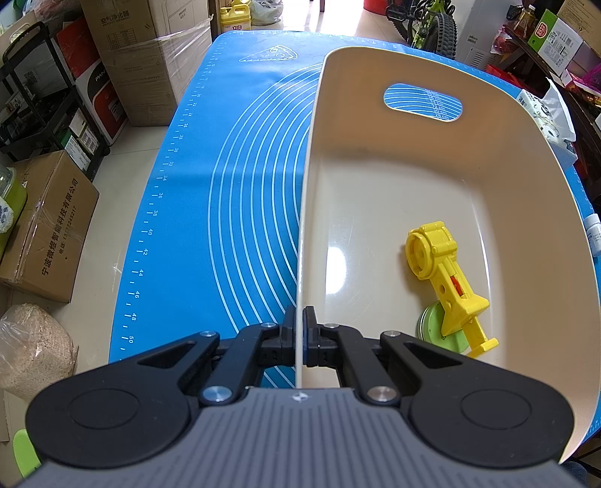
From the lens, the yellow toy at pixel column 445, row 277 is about 187 mm away.
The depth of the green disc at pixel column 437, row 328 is 195 mm.
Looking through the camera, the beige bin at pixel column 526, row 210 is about 192 mm away.
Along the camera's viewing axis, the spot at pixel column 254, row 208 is 249 mm out.
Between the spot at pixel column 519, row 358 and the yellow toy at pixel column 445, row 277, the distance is 113 mm.
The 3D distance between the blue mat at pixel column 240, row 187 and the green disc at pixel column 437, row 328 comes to 212 mm.
